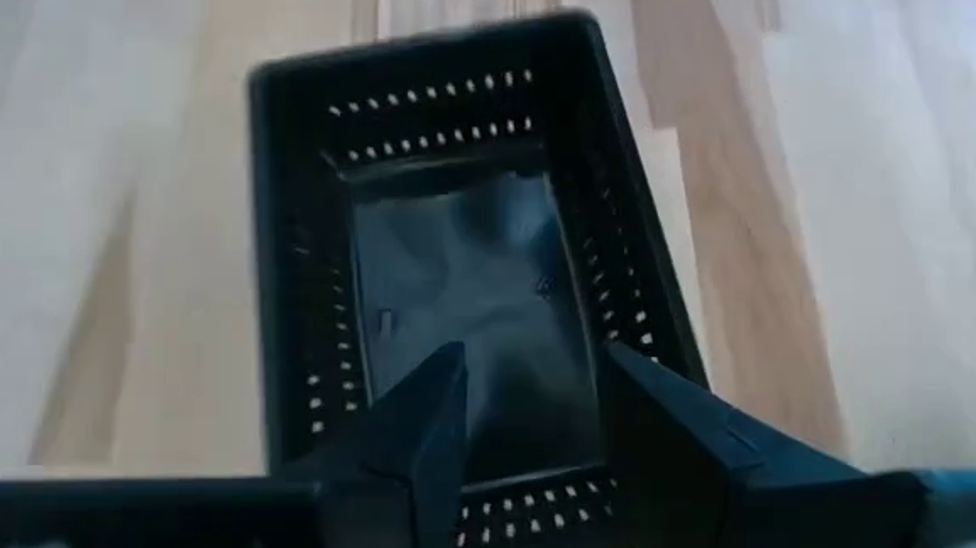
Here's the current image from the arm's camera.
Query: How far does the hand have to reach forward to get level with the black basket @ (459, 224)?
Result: 124mm
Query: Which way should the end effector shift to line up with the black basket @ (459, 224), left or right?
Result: Left
